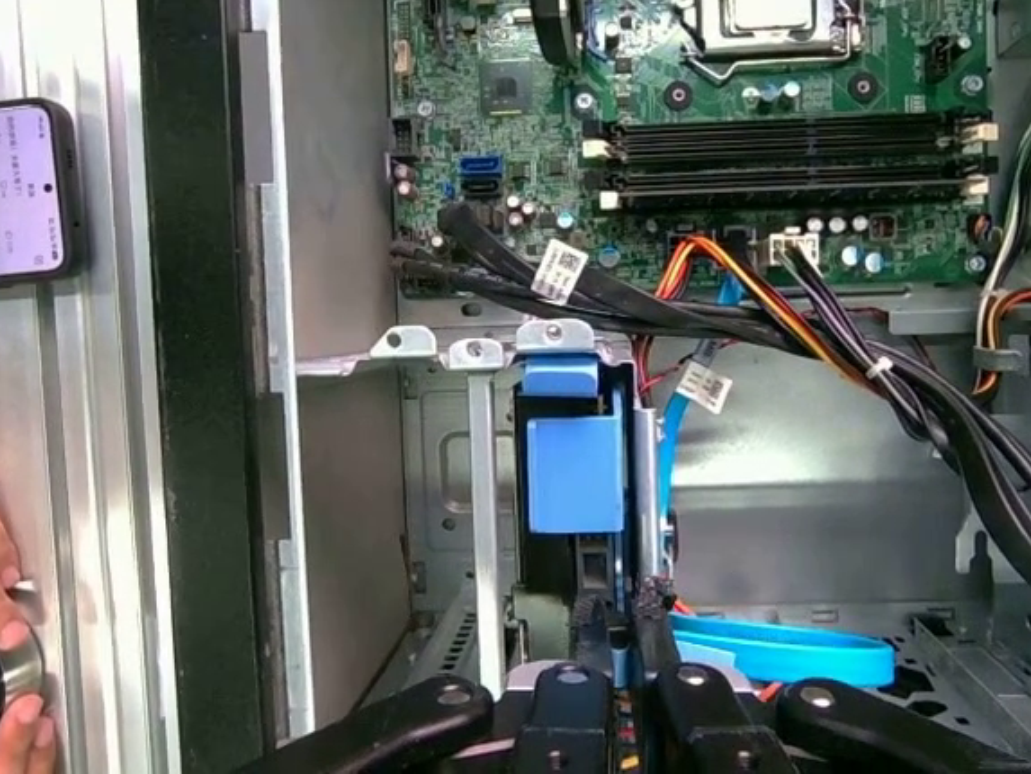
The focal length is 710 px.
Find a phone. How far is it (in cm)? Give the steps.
Location: (40, 225)
Edge pixels: (39, 99), (39, 279)
Span in the image = 279 - 99 = 180 px
Real span ~ 7.9 cm
Distance from the camera = focal length * real span / span in the image = 710 * 7.9 / 180 = 31.2 cm
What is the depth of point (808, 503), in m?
0.313
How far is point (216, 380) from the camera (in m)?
0.145
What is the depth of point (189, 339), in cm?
14.4
